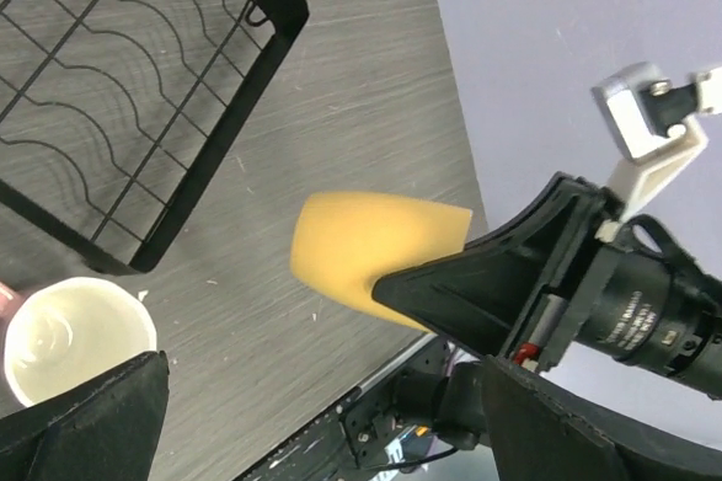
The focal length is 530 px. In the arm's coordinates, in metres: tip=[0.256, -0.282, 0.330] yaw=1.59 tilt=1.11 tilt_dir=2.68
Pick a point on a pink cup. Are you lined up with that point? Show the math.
Pink cup: pixel (65, 329)
Where the gripper would land if it went straight down: (60, 341)
Gap right in the picture ≈ 0.001 m
Gap up in the picture ≈ 0.007 m
Picture right, in the arm's axes = (cos(yaw), sin(yaw)) = (cos(1.59), sin(1.59)) = (-0.019, 1.000)
Picture up, in the arm's axes = (-sin(yaw), cos(yaw)) = (-1.000, -0.019)
Move = gap right · picture right + gap up · picture up = 0.001 · (-0.019, 1.000) + 0.007 · (-1.000, -0.019) = (-0.007, 0.001) m
Goal = tip + move = (0.256, -0.282) + (-0.007, 0.001) = (0.249, -0.281) m
Distance to move = √((-0.007)² + 0.001²) = 0.007 m
Lined up (within 0.02 m)? 0.007 < 0.02, so yes
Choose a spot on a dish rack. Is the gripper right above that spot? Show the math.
Dish rack: pixel (76, 101)
Where the gripper would land if it went straight down: (60, 341)
Gap right in the picture ≈ 0.018 m
Gap up in the picture ≈ 0.170 m
Picture right, in the arm's axes = (cos(yaw), sin(yaw)) = (cos(1.59), sin(1.59)) = (-0.019, 1.000)
Picture up, in the arm's axes = (-sin(yaw), cos(yaw)) = (-1.000, -0.019)
Move = gap right · picture right + gap up · picture up = 0.018 · (-0.019, 1.000) + 0.170 · (-1.000, -0.019) = (-0.170, 0.015) m
Goal = tip + move = (0.256, -0.282) + (-0.170, 0.015) = (0.086, -0.267) m
Distance to move = √((-0.170)² + 0.015²) = 0.171 m
Lined up (within 0.02 m)? 0.171 ≥ 0.02, so no
